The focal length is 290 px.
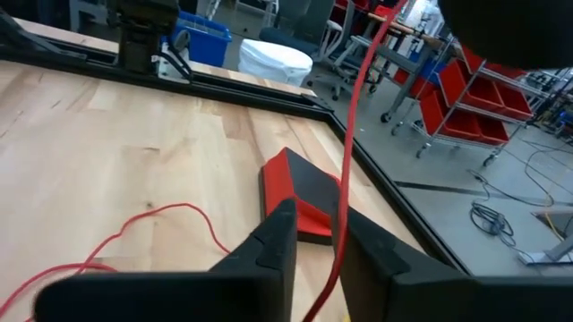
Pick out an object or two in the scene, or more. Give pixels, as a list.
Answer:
- red wedge-shaped block (300,205)

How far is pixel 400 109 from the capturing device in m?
3.538

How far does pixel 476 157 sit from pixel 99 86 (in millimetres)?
3969

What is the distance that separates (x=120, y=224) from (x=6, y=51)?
1.112 ft

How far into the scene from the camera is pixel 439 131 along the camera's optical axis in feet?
9.173

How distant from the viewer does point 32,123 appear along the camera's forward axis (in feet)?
1.022

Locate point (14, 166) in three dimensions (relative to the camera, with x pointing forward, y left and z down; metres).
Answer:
(0.260, 0.247, 0.004)

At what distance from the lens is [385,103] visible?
4.059 m

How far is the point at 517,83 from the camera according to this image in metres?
2.769

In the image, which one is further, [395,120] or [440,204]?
[395,120]

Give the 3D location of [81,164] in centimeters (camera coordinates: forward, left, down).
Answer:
(29.0, 20.9, 0.2)

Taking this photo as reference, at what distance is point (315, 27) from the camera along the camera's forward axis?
2749 millimetres

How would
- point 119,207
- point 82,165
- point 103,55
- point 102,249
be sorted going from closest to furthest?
point 102,249 < point 119,207 < point 82,165 < point 103,55

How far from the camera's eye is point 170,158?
344 mm

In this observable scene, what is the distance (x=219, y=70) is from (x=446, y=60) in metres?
2.936

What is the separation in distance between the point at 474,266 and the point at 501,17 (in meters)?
2.036

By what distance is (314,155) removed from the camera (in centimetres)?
47.6

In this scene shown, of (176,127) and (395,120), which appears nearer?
(176,127)
